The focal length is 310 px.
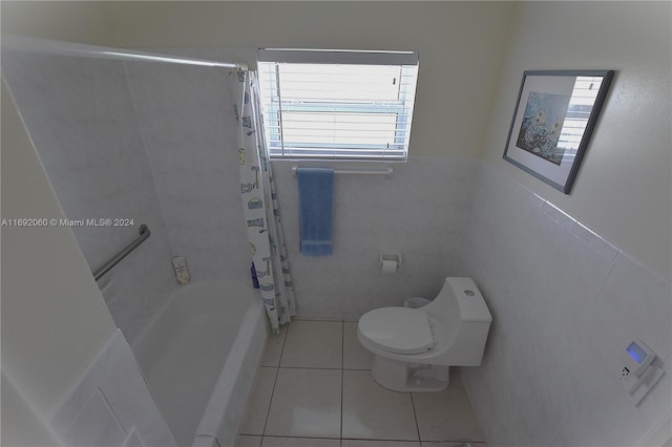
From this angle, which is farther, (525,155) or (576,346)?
(525,155)

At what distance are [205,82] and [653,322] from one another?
2037 mm

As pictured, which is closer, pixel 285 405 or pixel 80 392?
pixel 80 392

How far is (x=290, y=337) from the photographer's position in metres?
2.23

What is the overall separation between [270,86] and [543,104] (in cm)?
132

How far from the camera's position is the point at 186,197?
1970mm

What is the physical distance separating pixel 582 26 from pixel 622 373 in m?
1.11

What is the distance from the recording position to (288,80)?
5.54 feet

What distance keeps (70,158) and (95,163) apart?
132 millimetres

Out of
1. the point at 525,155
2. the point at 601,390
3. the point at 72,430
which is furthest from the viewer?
the point at 525,155

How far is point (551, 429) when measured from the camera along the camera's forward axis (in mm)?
1135

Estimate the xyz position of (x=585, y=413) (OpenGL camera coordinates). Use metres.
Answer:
(0.80, -0.61, -0.99)

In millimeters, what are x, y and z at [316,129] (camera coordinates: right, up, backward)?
(-114, 553, -1806)

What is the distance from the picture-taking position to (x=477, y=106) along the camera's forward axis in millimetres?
1689

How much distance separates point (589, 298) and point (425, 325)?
2.97 feet

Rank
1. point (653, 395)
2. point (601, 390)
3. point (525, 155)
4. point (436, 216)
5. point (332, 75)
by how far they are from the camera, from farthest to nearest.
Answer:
point (436, 216), point (332, 75), point (525, 155), point (601, 390), point (653, 395)

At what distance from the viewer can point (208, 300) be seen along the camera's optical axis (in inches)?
89.4

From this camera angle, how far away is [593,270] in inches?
38.6

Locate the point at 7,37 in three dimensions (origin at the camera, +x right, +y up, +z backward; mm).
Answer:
(-477, 271, -446)

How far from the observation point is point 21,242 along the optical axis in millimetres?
428

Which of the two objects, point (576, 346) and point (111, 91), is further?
point (111, 91)

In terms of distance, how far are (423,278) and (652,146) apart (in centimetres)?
153

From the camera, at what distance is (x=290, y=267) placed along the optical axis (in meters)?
2.19
